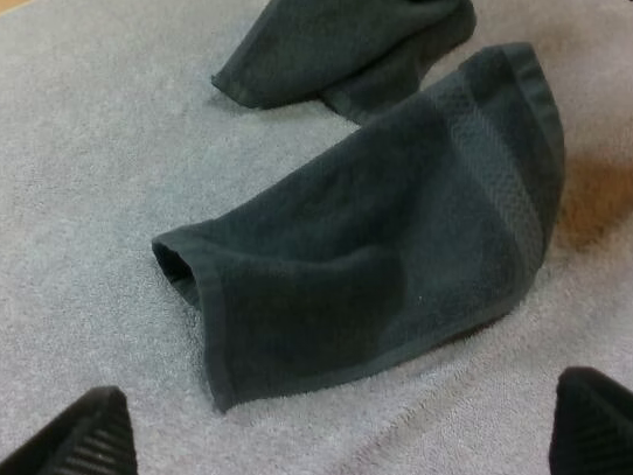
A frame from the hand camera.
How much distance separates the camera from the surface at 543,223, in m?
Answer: 0.446 meters
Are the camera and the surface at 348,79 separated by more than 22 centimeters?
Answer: Yes
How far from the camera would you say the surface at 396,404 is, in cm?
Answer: 40.3 centimeters
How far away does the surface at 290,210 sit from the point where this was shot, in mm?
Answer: 450 millimeters
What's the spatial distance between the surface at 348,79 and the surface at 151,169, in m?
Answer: 0.164 meters
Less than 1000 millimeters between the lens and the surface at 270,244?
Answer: Yes
